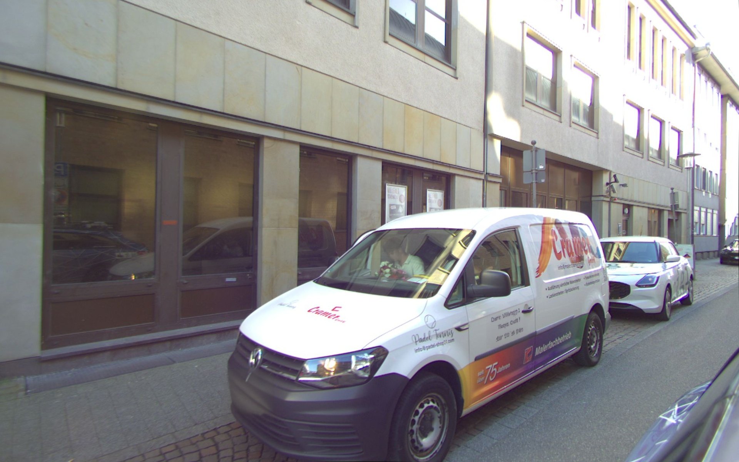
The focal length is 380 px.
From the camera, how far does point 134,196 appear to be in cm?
451

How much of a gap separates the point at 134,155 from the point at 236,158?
1.25 m

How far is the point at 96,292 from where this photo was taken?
4.27 meters

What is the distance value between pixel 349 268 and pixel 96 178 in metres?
3.02

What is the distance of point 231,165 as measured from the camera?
17.6ft

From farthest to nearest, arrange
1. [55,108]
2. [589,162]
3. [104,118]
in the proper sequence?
[589,162]
[104,118]
[55,108]

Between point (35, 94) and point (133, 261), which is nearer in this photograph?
point (35, 94)

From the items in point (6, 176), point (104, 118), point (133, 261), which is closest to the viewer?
point (6, 176)

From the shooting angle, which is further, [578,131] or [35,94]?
[578,131]

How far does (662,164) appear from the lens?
1870 cm

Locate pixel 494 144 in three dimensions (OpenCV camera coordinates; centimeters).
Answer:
(339, -206, 994)

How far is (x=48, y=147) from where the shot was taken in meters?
3.95

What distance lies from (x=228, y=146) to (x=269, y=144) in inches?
22.0

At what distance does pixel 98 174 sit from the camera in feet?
13.9

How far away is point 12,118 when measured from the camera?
3.69 m

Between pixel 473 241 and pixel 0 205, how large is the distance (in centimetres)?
439

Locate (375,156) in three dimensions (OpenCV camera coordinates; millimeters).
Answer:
(198, -1236, 6999)

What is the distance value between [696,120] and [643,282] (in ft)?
71.7

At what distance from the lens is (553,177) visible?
1293cm

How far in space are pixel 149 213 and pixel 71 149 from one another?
3.28 feet

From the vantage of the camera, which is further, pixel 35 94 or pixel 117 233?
pixel 117 233

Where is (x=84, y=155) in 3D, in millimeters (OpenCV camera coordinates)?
(-3055, -748, 4160)

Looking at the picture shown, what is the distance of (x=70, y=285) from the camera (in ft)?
13.5
